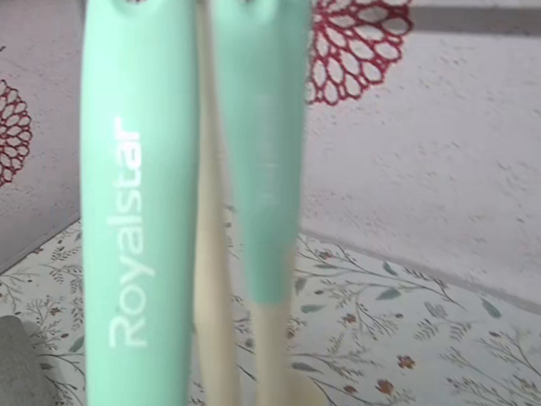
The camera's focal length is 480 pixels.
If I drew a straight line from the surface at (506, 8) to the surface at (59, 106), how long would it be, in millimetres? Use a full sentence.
The distance of the surface at (506, 8) from the surface at (59, 106) is about 619 millimetres.

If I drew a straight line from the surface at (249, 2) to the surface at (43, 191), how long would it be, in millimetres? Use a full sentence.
The distance of the surface at (249, 2) from the surface at (43, 191) is about 752 millimetres.

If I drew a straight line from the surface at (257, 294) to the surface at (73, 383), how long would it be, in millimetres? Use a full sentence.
The distance of the surface at (257, 294) from the surface at (73, 383) is about 420 millimetres.

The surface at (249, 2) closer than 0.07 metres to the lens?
no

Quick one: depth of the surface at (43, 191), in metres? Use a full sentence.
Measured from the camera, the surface at (43, 191) is 0.772 metres away.

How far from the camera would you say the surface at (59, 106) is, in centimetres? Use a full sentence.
Relative to the camera, the surface at (59, 106) sits at a depth of 76.4 centimetres.

